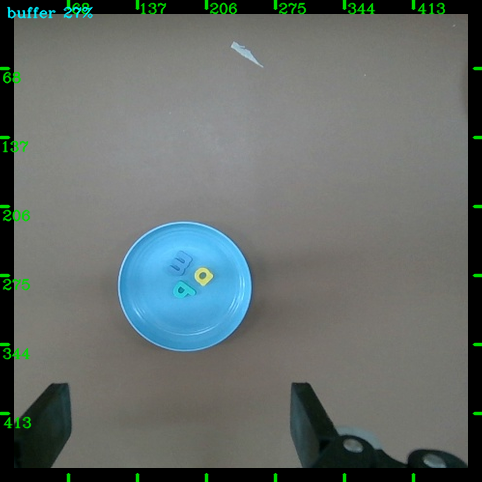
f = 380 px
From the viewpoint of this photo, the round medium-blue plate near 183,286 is 22.4 inches away.
